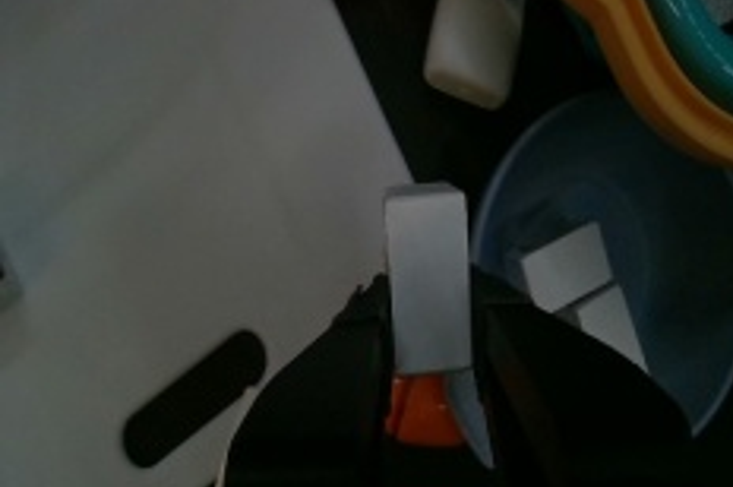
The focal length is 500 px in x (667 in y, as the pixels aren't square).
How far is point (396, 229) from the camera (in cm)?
12.1
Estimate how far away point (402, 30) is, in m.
0.234
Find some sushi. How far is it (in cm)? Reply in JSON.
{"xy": [424, 264], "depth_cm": 12.2}
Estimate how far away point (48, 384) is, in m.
0.225
